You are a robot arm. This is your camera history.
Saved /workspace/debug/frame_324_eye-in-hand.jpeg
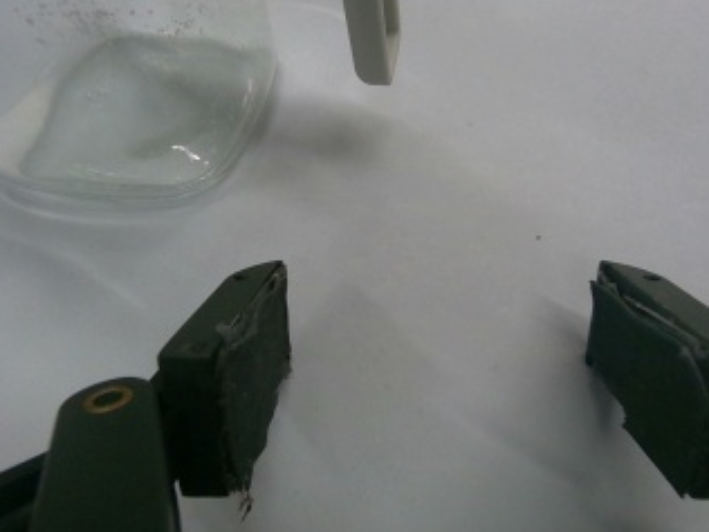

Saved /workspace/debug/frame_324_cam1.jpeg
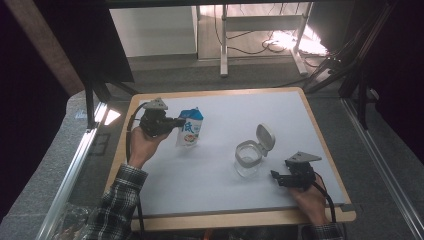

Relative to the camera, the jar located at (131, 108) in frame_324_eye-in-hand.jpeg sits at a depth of 15.3 centimetres.
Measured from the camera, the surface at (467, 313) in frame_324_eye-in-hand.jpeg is 10.9 centimetres away.
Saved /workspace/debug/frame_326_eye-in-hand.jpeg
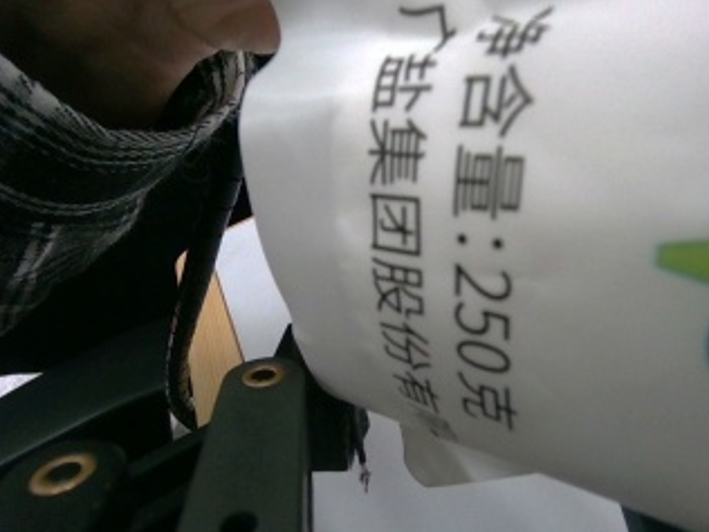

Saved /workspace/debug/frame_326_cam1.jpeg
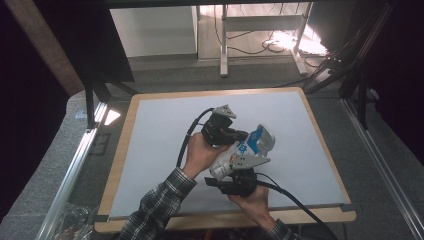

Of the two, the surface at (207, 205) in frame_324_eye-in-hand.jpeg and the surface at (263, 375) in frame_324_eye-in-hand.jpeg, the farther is the surface at (207, 205) in frame_324_eye-in-hand.jpeg.
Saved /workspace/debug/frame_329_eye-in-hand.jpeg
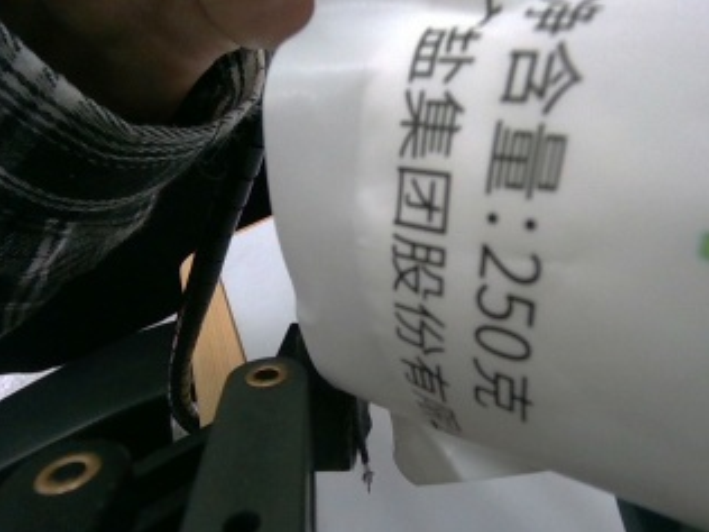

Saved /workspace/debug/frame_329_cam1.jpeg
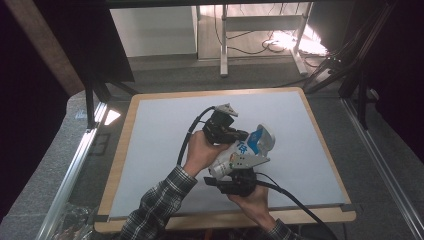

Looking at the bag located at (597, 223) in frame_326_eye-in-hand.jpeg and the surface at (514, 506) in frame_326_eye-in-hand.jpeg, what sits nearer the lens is the bag located at (597, 223) in frame_326_eye-in-hand.jpeg.
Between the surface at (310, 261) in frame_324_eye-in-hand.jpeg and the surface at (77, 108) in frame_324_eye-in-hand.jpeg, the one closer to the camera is the surface at (310, 261) in frame_324_eye-in-hand.jpeg.
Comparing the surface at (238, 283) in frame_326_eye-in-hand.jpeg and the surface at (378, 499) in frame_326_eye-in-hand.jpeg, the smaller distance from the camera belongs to the surface at (378, 499) in frame_326_eye-in-hand.jpeg.
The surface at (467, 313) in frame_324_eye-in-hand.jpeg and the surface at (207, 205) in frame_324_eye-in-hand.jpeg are 7.3 centimetres apart.
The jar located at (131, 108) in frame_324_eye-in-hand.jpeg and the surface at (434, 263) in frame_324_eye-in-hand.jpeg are 10.5 centimetres apart.
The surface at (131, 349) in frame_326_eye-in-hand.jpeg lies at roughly 38.7 centimetres from the camera.
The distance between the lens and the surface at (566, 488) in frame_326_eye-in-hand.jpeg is 17.0 centimetres.
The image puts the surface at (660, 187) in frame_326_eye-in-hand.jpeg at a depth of 4.0 centimetres.
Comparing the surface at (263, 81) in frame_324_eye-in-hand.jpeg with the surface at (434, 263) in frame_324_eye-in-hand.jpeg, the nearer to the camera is the surface at (434, 263) in frame_324_eye-in-hand.jpeg.
